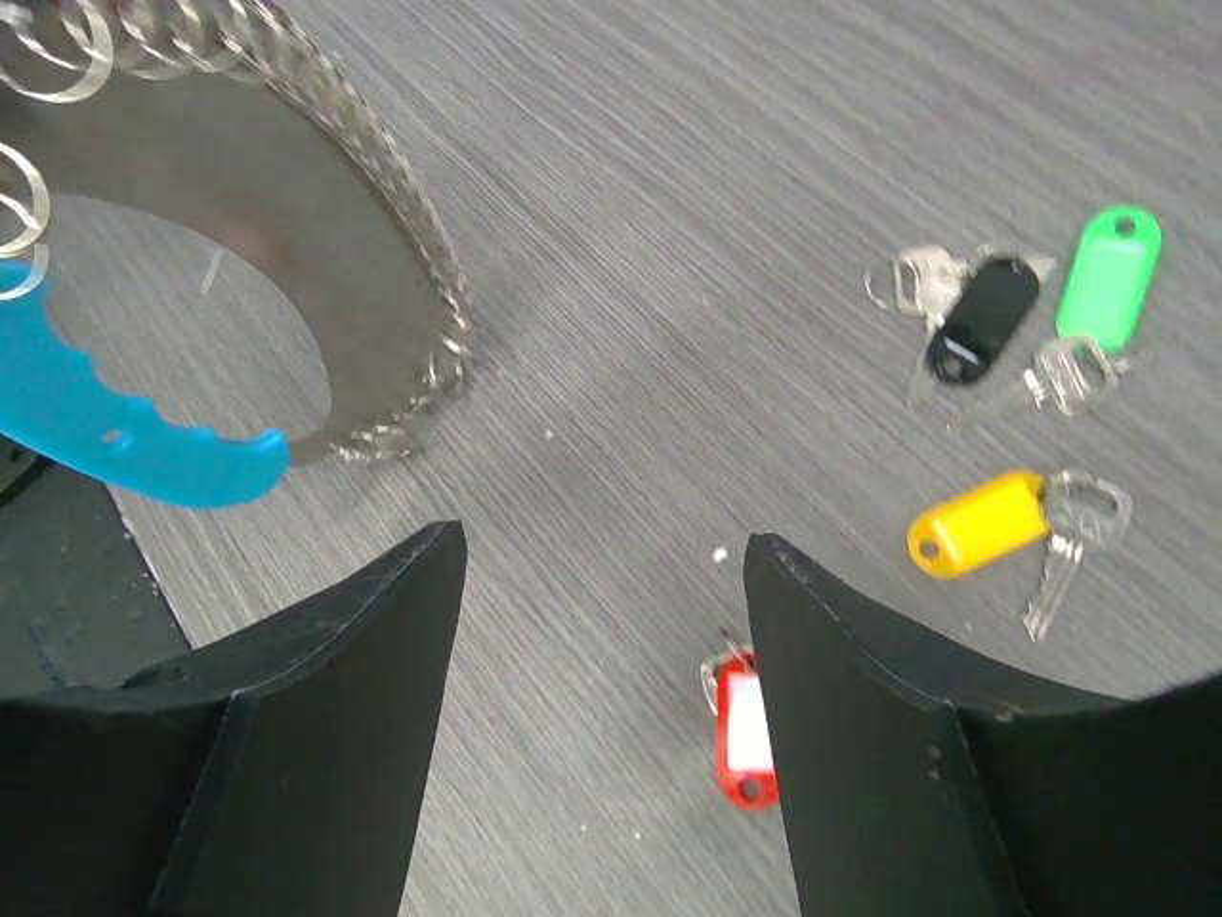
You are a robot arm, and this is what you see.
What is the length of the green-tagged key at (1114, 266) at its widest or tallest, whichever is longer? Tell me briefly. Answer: Somewhere around 1.7 inches.
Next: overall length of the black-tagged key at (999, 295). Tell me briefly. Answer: 1.9 inches.
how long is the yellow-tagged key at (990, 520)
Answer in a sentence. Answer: I'd guess 1.7 inches.
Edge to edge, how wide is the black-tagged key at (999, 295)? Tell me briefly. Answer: roughly 0.8 inches
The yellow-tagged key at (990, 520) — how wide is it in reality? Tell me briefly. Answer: Just about 0.9 inches.
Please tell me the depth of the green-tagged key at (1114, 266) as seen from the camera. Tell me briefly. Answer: 9.3 inches or so.
